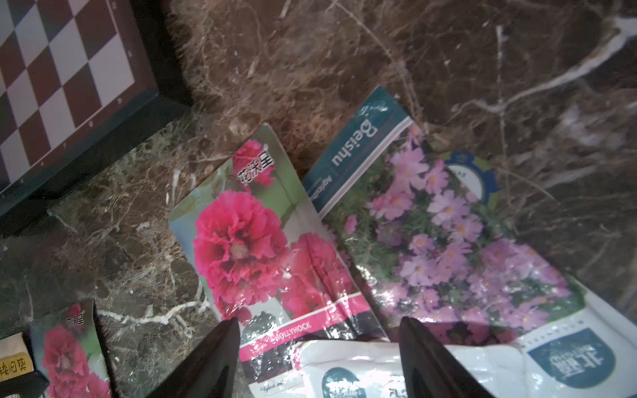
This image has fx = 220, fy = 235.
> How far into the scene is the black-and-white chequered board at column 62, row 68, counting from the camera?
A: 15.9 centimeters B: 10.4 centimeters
A: 15.9 centimeters
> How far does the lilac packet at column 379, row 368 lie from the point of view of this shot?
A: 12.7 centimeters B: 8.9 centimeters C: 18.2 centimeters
A: 12.7 centimeters
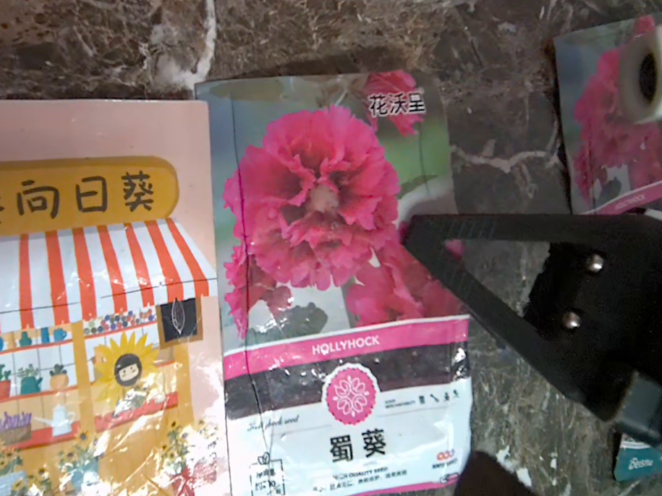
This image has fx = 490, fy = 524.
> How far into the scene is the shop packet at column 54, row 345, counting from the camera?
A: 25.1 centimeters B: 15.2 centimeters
B: 15.2 centimeters
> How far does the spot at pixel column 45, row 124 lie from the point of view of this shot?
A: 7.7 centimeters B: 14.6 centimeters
B: 14.6 centimeters
